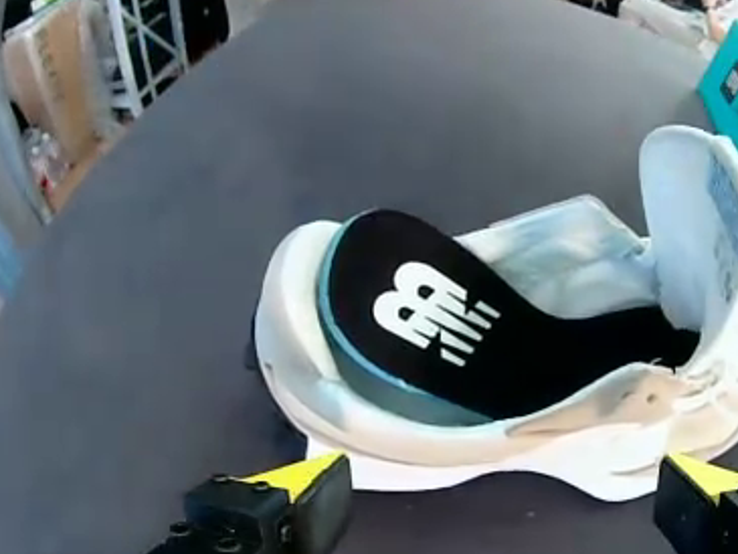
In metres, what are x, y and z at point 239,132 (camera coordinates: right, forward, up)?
(-0.122, 0.355, 0.126)

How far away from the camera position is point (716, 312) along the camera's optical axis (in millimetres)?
98

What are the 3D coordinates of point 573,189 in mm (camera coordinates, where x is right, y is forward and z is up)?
(159, 307, 73)

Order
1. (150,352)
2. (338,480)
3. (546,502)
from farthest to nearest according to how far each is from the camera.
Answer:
(150,352)
(546,502)
(338,480)

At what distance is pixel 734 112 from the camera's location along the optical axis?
1.132 ft

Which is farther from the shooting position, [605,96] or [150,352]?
[605,96]

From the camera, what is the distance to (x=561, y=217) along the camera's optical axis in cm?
15.3

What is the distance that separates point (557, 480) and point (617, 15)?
2628mm

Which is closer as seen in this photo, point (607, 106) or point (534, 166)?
point (534, 166)

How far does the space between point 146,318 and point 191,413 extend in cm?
7.5

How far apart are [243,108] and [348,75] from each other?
0.11 meters

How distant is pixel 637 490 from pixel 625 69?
1.776ft

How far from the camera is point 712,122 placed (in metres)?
0.40

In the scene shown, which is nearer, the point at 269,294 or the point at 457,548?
the point at 269,294

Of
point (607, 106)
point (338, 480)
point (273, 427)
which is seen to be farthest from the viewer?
point (607, 106)

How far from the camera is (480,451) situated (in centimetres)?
12.2

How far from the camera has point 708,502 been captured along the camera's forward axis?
5.6cm

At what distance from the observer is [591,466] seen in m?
0.15

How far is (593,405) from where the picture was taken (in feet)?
0.35

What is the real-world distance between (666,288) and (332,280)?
0.403ft

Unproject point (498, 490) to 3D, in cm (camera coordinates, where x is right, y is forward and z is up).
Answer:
(5.9, 18.6, -10.6)

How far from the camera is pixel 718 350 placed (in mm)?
94
